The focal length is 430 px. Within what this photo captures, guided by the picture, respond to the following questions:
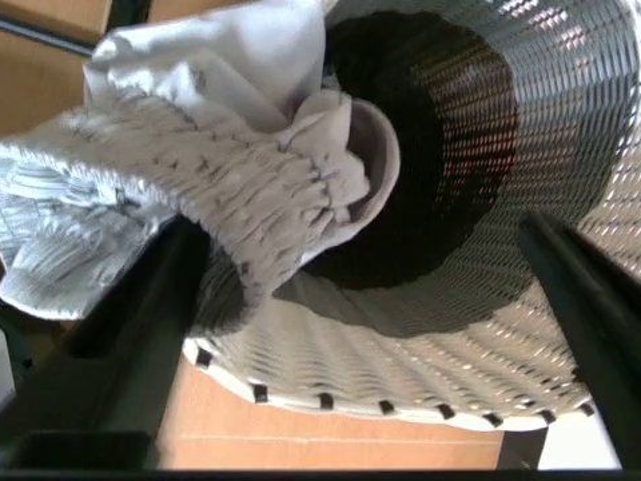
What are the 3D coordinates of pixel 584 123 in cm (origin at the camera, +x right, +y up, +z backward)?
(31.2, 13.8, -50.3)

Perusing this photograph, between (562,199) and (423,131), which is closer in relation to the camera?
(562,199)

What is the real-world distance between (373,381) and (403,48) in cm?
49.1

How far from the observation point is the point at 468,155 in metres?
0.67

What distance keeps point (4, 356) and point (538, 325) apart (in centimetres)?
45.2

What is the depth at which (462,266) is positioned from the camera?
534 millimetres

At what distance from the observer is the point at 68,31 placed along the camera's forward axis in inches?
19.95

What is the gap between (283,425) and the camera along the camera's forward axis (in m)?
0.67

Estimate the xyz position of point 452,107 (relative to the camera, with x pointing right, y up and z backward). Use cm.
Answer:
(20.2, 20.3, -66.3)

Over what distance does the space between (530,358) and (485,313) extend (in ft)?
0.31

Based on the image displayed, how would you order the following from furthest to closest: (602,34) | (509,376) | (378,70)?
(378,70) > (602,34) > (509,376)

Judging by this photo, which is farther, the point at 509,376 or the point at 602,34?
the point at 602,34

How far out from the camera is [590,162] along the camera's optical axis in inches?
18.92

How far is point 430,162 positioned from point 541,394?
18.85 inches

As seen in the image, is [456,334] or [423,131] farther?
[423,131]

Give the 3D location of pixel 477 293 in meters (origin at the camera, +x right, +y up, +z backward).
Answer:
(0.168, -0.057, -0.460)

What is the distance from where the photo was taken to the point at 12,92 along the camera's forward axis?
1.657ft

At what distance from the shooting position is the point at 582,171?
1.589 ft

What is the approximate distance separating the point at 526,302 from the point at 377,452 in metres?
0.46

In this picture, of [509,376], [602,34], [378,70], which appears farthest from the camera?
[378,70]

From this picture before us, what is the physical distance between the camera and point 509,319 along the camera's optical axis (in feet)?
1.27

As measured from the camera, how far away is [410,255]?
623mm

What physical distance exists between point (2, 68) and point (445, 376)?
0.56 metres
